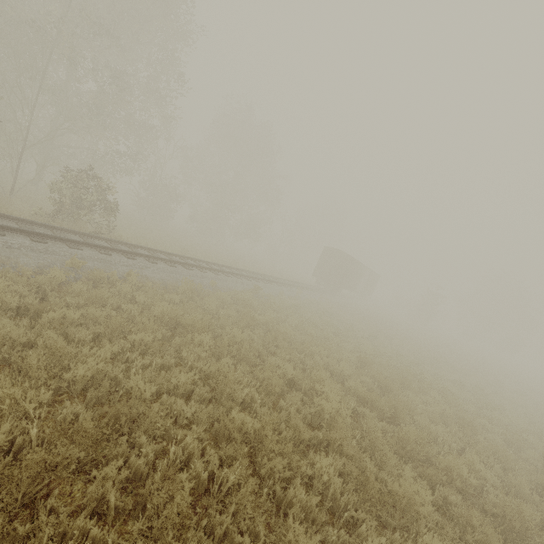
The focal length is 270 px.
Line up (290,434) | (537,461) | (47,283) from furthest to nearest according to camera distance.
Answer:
1. (537,461)
2. (47,283)
3. (290,434)

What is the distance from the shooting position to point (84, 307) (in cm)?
648

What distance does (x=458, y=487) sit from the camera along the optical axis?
18.9ft

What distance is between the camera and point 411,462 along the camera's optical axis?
6.16 meters

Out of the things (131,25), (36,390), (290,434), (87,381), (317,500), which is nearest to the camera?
(36,390)

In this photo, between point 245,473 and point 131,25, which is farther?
point 131,25

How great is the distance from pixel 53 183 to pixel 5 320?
9.62 metres

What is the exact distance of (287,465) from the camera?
4.08 meters

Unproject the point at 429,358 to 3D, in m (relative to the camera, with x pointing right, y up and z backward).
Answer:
(10.23, -5.60, -17.64)

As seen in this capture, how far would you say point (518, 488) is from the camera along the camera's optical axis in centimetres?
635

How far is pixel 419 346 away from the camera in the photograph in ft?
70.9

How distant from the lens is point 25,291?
254 inches

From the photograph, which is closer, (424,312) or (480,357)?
(480,357)

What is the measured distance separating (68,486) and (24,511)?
1.34ft

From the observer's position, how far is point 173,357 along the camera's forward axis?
6.53 metres

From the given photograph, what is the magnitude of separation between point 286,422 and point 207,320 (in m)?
3.95

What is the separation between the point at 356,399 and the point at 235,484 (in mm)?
5107

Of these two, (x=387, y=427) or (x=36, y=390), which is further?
(x=387, y=427)

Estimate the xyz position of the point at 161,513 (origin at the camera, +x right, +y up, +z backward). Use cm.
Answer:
(-118, -260, -292)

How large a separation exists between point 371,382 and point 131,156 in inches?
908

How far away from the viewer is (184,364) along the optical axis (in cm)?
636
